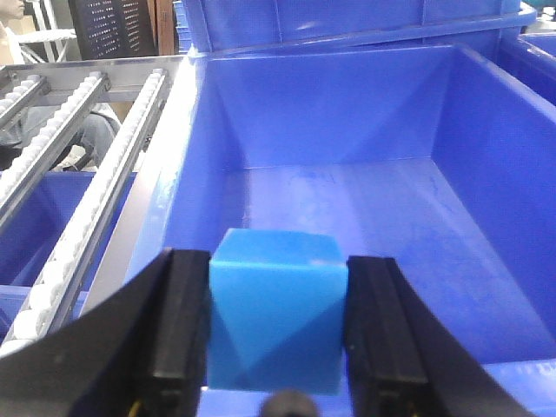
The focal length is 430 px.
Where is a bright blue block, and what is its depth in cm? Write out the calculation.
Position in the image: (276, 304)
Opposite edges: (272, 390), (280, 231)
Apparent span = sqrt((280 - 272)**2 + (390 - 231)**2) = 159 px
True span ~ 4.1 cm
Distance = focal length * true span / apparent span = 430 * 4.1 / 159 = 11.1 cm
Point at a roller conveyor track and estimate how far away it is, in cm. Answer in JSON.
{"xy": [96, 192], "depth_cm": 62.6}
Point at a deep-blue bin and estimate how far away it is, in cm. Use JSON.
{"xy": [365, 208], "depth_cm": 55.3}
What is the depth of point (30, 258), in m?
1.006
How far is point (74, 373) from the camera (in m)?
0.063
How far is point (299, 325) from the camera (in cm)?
10.5
